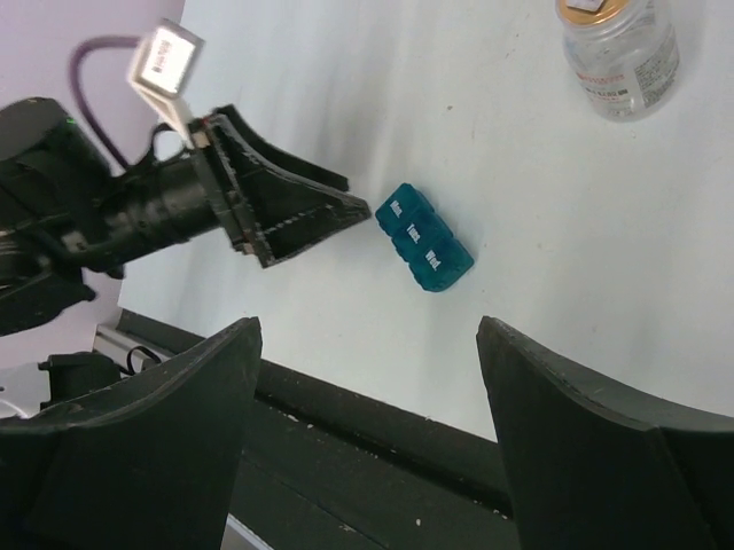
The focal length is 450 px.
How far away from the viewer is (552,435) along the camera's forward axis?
0.091 m

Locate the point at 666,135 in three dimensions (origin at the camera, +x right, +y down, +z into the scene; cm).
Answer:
(17.1, -8.3, 25.7)

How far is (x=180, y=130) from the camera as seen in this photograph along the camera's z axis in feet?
0.931

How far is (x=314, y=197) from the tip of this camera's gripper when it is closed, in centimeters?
17.5

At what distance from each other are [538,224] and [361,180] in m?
0.173

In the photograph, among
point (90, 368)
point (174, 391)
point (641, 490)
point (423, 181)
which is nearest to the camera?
point (641, 490)

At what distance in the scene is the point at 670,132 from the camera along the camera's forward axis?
25.7cm

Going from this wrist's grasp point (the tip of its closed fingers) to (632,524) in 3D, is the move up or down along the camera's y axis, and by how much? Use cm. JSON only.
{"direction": "down", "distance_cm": 2.0}

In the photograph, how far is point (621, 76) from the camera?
0.239 meters

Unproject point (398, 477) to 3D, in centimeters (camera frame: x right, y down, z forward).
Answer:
(2.0, 14.9, 33.4)

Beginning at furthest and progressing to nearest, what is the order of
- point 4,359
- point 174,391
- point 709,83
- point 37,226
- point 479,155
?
point 4,359 > point 479,155 > point 37,226 > point 709,83 > point 174,391

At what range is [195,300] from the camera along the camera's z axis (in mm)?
564

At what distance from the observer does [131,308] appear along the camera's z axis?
68.7 cm

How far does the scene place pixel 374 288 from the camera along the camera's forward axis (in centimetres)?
38.2

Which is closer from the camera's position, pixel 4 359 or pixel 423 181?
pixel 423 181

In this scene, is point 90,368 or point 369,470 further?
point 90,368

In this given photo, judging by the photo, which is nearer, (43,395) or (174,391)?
(174,391)

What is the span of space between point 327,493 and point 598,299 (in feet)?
0.859

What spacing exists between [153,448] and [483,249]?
276mm

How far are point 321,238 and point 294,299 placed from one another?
140 millimetres

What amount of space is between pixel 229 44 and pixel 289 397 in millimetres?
492

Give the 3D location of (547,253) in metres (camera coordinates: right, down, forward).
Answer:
(0.115, -0.016, 0.292)

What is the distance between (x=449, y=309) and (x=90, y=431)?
287 millimetres

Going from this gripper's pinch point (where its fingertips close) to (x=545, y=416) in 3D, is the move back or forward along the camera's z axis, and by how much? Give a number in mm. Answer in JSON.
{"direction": "back", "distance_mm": 55}

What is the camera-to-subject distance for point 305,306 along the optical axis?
433mm

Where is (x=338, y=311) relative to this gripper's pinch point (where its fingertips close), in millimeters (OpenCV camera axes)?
(-29, 12, 254)

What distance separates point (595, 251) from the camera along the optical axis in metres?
0.273
